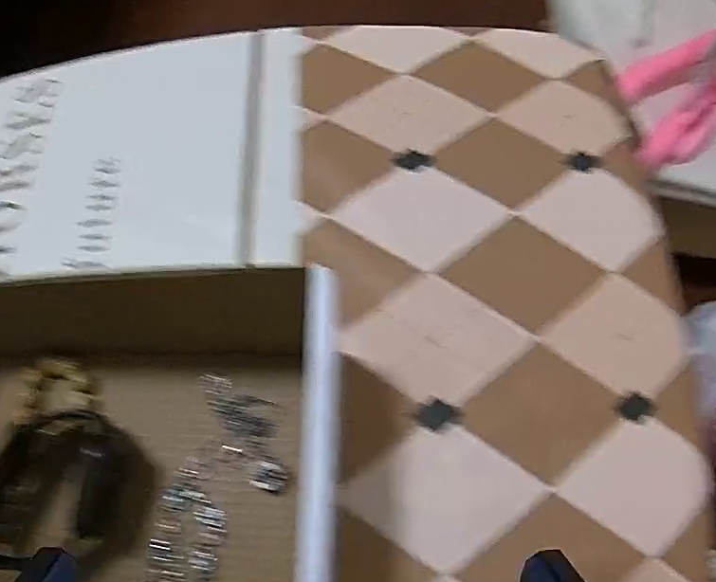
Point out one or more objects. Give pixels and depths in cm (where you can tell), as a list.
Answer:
- black bracelet (57, 481)
- cream bead necklace (52, 381)
- checkered table (493, 319): 23.4 cm
- silver chain (209, 509)

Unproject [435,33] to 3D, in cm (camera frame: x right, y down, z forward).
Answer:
(4.6, -14.8, 31.1)

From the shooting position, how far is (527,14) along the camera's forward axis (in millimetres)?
994

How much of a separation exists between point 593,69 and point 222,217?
0.22 m

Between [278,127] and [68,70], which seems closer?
[278,127]

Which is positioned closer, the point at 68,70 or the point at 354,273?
the point at 354,273

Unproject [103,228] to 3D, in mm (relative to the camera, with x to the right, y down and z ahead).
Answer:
(-119, -33, 260)

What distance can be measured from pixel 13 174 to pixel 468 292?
9.71 inches

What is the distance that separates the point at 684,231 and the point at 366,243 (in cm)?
54.9

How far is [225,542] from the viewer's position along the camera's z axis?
196mm

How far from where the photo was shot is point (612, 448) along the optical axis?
0.685ft

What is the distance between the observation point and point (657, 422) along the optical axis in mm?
213

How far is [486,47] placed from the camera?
0.31 metres

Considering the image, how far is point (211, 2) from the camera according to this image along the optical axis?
1024mm

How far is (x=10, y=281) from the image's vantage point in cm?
17.0

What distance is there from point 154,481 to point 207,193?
0.437ft

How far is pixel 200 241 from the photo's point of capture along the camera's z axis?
0.833 ft

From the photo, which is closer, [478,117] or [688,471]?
[688,471]
